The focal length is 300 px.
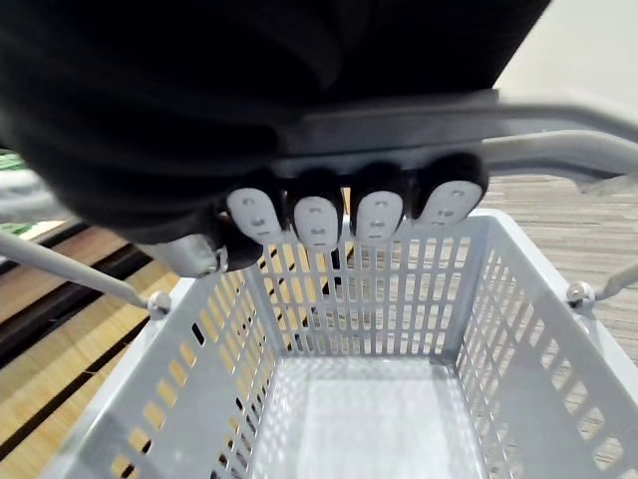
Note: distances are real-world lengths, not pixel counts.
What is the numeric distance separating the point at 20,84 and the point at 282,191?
5.6 cm

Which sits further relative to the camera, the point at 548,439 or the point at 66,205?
the point at 548,439

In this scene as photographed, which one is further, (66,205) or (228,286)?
(228,286)

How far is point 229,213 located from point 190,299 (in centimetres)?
14.8

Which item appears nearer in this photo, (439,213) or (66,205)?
(66,205)

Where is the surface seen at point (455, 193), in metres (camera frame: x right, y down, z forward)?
(0.037, -0.015, 0.077)

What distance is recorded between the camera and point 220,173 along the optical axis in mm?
61

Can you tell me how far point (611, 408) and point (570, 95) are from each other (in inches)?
4.97

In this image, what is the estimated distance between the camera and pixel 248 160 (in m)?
0.060

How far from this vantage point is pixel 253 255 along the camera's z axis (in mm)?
111

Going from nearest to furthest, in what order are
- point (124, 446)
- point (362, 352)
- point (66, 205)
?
1. point (66, 205)
2. point (124, 446)
3. point (362, 352)

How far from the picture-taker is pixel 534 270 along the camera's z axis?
18.8 centimetres

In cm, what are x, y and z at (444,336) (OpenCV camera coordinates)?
(15.5, 9.9, 35.0)

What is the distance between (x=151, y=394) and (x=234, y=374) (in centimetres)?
11.8

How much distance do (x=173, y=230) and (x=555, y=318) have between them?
0.618ft

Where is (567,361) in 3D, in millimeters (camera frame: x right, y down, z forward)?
(125, 54, 145)

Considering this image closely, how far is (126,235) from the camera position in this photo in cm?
7.2

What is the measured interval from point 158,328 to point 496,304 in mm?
254

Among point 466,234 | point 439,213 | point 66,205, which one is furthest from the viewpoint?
point 466,234

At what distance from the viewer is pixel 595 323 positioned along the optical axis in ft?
0.448

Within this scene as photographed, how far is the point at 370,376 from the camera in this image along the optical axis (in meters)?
0.348

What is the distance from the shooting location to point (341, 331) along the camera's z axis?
0.356 m

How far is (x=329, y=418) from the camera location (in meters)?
0.320
